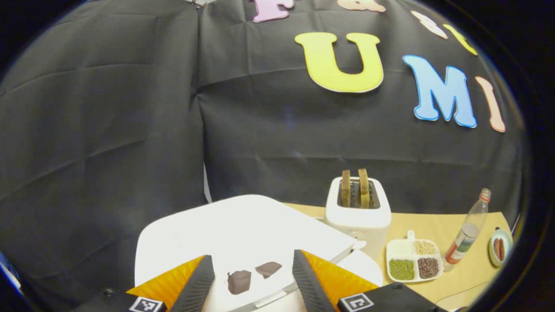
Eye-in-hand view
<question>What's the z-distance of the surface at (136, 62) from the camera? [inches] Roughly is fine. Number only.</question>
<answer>16</answer>
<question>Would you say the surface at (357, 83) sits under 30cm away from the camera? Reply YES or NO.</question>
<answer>NO</answer>
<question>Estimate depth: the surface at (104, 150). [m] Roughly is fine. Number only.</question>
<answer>0.36</answer>
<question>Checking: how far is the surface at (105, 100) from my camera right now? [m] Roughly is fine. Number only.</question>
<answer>0.34</answer>
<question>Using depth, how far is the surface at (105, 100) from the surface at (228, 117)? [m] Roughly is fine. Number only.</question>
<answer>0.44</answer>
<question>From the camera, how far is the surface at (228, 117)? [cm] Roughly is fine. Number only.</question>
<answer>65</answer>
